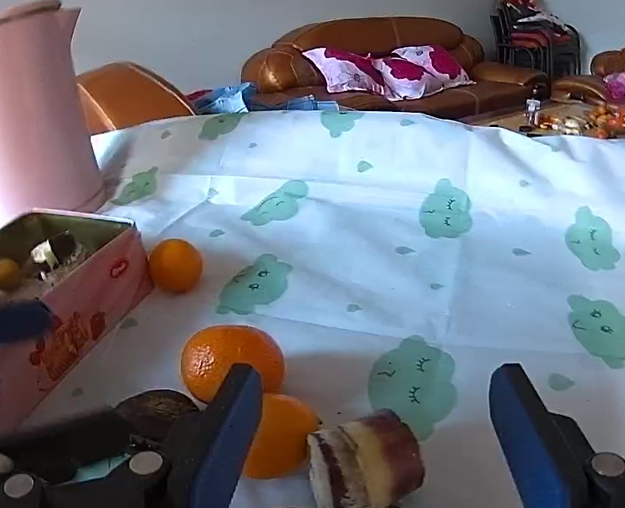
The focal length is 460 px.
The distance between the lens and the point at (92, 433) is 4.8 inches.
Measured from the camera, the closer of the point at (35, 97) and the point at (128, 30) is the point at (35, 97).
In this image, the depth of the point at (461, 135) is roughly 15.2 inches.
